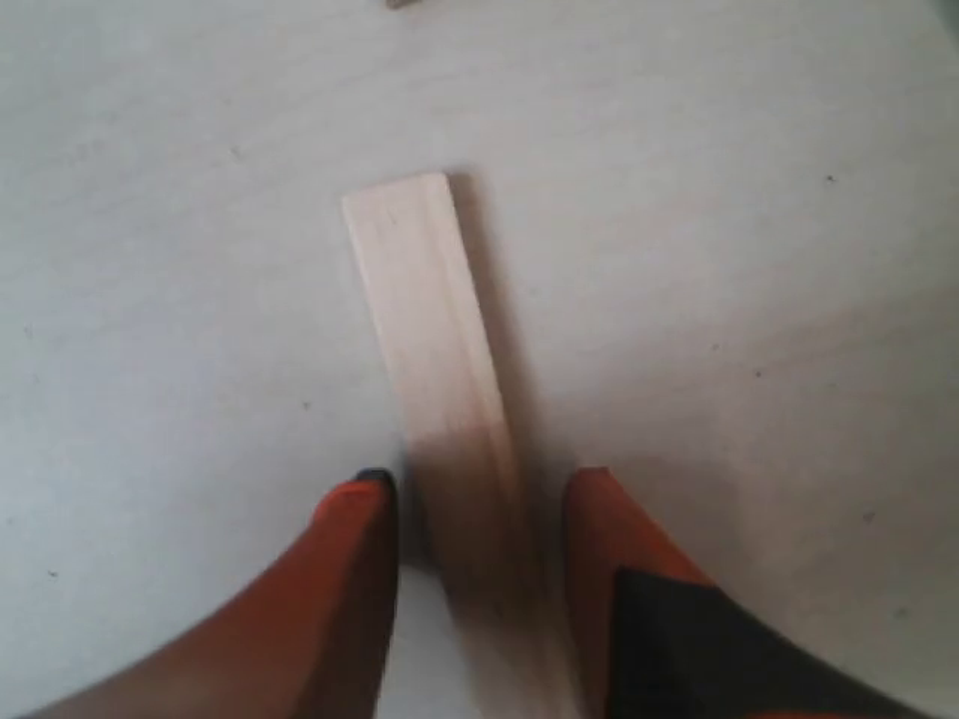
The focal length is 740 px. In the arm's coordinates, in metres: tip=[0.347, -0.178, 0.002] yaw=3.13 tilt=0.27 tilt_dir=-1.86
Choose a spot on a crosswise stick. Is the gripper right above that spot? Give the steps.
Crosswise stick: pixel (405, 228)
Spot straight below the gripper: (484, 511)
Gap right in the image ≈ -0.014 m
Gap up in the image ≈ 0.048 m
Image right, in the arm's axes = (cos(yaw), sin(yaw)) = (cos(3.13), sin(3.13)) = (-1.000, 0.012)
Image up, in the arm's axes = (-sin(yaw), cos(yaw)) = (-0.012, -1.000)
Move = gap right * image right + gap up * image up = -0.014 * (-1.000, 0.012) + 0.048 * (-0.012, -1.000) = (0.013, -0.048) m
Goal = tip + move = (0.347, -0.178) + (0.013, -0.048) = (0.360, -0.226) m
Length of the move = sqrt(0.013^2 + (-0.048)^2) = 0.050 m
Lined up (within 0.02 m)? 0.050 >= 0.02, so no
